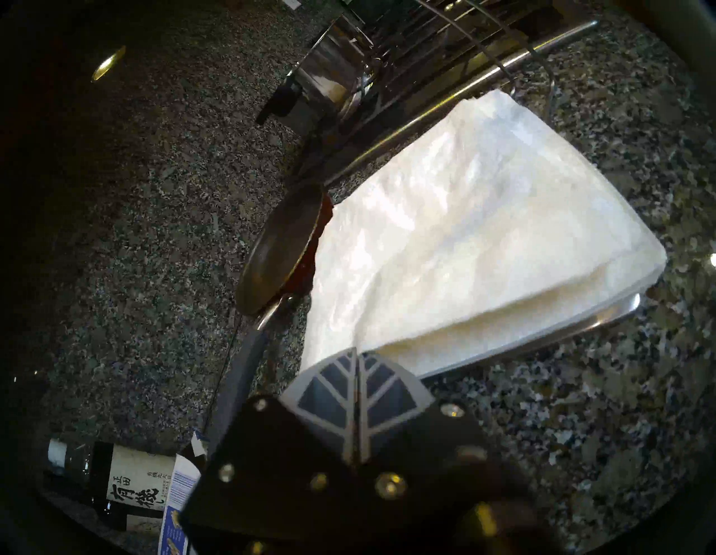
Please tell me the depth of pixel (242, 184) as seen from the camera. I need it in cm.
50.9 centimetres
how far away is the top napkin located at (445, 232) from the camera in this shot
I need it in cm.
13.9 centimetres
Guess how far pixel (322, 145) is from the lens. I need it in cm.
45.0 centimetres
What depth would a depth sensor at the camera report for pixel (355, 208), in cm?
21.5 centimetres
What depth would a depth sensor at the camera report for pixel (454, 383), in cm?
15.1 centimetres
